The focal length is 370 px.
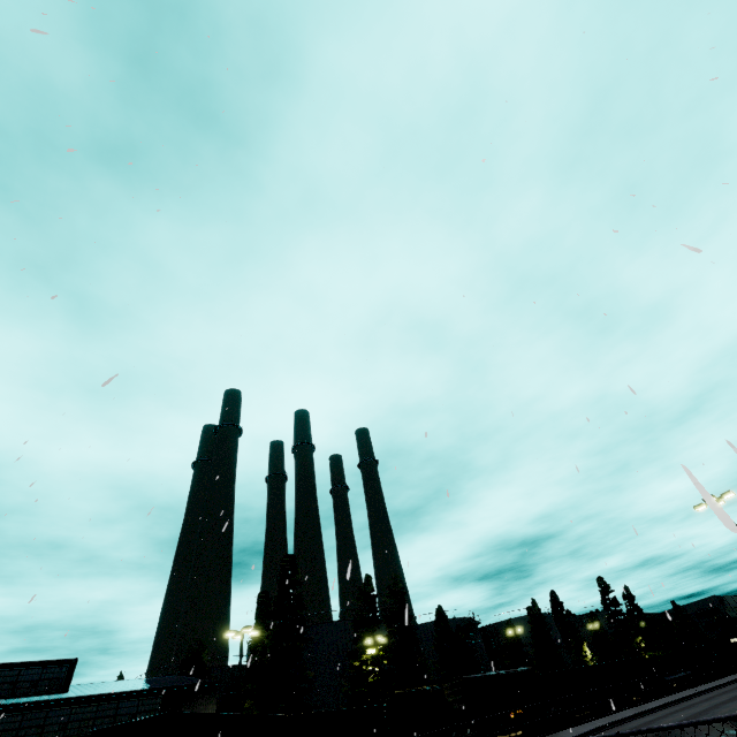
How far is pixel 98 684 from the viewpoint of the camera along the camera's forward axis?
31562 mm

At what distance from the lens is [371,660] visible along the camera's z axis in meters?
38.1

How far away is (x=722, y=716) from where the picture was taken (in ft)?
10.3

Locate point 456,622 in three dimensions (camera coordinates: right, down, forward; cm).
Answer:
(1366, 3938, 5716)

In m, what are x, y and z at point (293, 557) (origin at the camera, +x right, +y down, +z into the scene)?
(-8.97, 22.54, 43.84)

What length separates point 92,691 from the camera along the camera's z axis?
26.5 metres

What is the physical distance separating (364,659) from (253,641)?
1184cm

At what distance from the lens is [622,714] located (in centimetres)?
3619

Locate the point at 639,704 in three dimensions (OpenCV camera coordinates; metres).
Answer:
(32.31, 40.00, 43.91)

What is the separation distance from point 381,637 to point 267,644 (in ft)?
41.1

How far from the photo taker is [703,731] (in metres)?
19.8

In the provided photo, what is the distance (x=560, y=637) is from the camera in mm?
68562

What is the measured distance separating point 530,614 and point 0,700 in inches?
2632

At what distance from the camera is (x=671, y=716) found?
28.2 meters

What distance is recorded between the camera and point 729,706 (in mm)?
26203

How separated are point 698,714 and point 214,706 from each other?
3490cm
